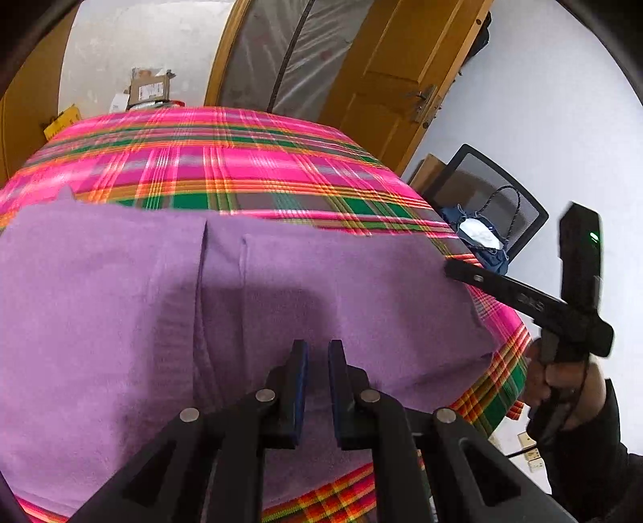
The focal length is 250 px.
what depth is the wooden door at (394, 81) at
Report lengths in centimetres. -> 81.8 cm.
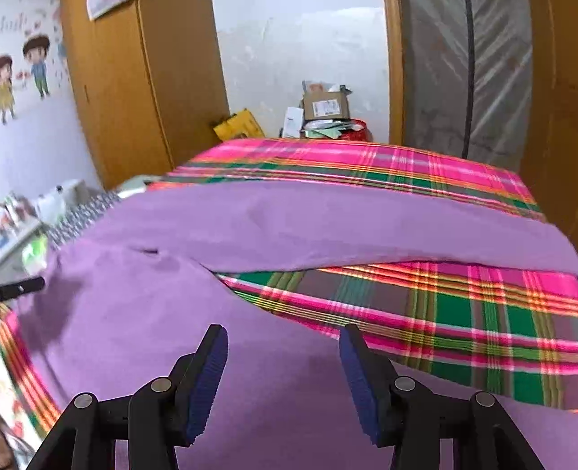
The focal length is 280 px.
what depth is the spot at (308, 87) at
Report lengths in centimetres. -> 126.8 cm.
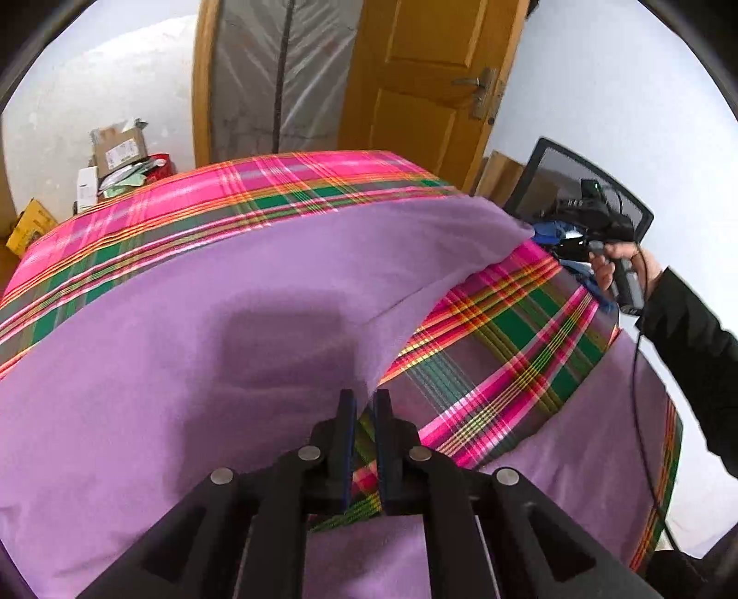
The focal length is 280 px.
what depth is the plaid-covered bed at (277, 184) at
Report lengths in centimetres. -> 32.9 cm.
